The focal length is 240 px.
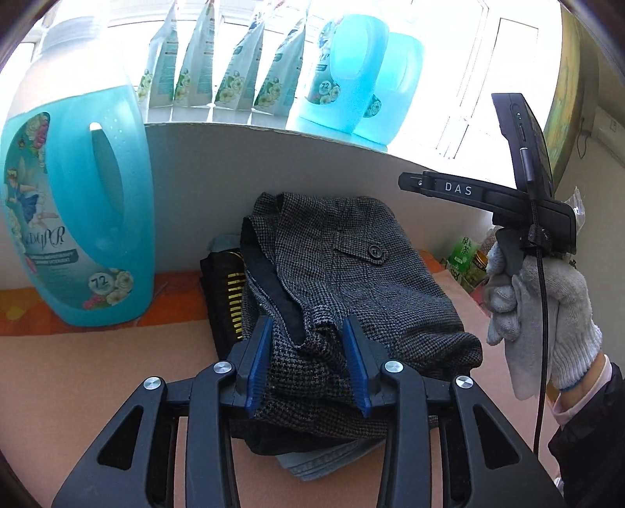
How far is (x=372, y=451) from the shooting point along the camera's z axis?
0.163m

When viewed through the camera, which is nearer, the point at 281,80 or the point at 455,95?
the point at 281,80

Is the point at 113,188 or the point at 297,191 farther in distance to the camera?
the point at 297,191

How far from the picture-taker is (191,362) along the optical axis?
19.1cm

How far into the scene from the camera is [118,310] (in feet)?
0.605

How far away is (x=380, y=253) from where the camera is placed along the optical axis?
0.839ft

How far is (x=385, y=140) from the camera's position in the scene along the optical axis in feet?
1.254

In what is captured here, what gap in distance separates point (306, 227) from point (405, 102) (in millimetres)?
304

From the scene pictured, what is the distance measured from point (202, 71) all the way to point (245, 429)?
42.3 cm

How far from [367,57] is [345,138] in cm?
16.0

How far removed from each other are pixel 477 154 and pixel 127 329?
2.004 meters

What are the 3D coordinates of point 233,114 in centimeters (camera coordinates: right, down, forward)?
(-9.8, -19.2, 26.5)

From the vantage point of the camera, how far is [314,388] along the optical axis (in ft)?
0.377

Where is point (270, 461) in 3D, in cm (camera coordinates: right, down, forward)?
(-3.0, 16.3, 14.1)

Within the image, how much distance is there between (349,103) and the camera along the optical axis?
32.9cm

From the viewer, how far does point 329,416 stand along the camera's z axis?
0.115 meters

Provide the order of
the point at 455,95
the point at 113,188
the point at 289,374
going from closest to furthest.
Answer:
the point at 289,374 → the point at 113,188 → the point at 455,95
